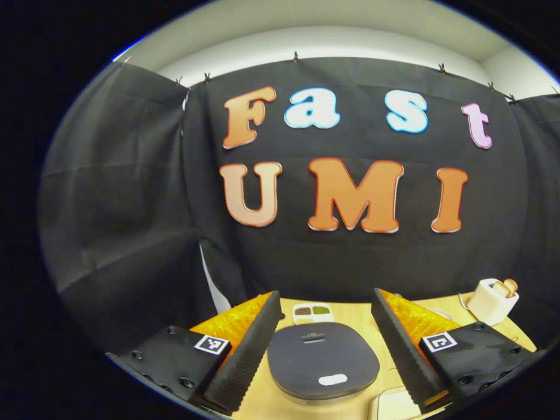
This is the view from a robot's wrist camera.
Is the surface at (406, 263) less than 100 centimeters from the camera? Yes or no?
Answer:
Yes.
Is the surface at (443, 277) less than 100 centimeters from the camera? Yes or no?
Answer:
Yes.
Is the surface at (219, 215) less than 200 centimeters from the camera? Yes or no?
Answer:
Yes.
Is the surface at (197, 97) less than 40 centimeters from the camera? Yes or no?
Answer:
No.
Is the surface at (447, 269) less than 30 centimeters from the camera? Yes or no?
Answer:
No.
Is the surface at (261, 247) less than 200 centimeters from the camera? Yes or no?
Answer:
Yes.
